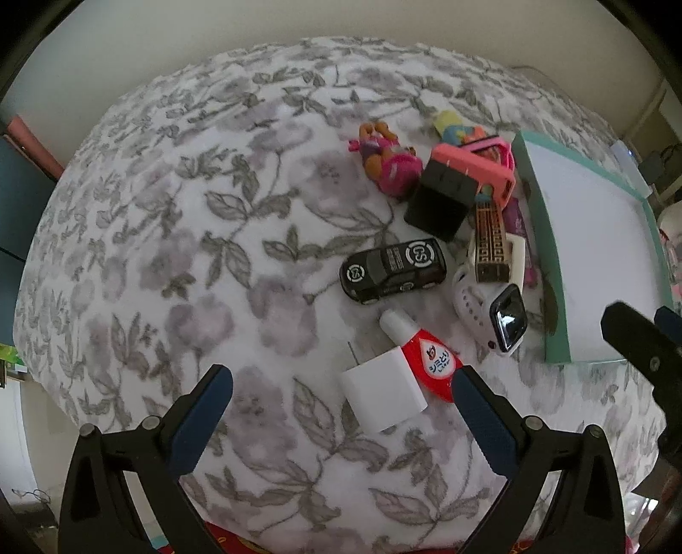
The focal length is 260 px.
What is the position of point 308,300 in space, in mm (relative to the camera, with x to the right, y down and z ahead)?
(-22, 5, 188)

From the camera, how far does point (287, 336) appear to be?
181 millimetres

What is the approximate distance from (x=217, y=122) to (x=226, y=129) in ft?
0.107

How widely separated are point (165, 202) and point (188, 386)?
0.623 ft

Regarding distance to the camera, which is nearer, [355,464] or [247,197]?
[355,464]

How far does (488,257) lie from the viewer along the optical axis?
0.132 m

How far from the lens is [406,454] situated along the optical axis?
15.4cm

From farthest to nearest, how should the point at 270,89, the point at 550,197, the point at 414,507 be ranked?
the point at 270,89 > the point at 550,197 > the point at 414,507

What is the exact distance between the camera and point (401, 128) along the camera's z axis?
22.8 cm

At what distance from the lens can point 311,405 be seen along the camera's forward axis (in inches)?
6.61

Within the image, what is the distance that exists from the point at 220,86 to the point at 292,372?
42.6cm

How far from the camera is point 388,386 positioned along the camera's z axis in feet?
0.473

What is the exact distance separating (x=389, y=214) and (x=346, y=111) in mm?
146

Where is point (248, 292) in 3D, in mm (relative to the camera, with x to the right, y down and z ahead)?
(-70, 0, 192)

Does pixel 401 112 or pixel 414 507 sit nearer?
pixel 414 507

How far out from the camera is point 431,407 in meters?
0.162

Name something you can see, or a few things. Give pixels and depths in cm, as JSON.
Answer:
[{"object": "black toy car", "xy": [394, 269], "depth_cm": 16.2}, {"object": "black adapter", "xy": [441, 204], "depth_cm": 15.8}, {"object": "red-and-white bottle", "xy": [426, 360], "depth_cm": 15.3}, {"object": "white charger cube", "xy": [383, 393], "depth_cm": 14.3}, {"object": "smartwatch", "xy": [504, 321], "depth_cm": 13.1}, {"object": "teal-rimmed white tray", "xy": [538, 238], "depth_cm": 18.1}]

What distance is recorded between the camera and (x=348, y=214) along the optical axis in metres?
0.204
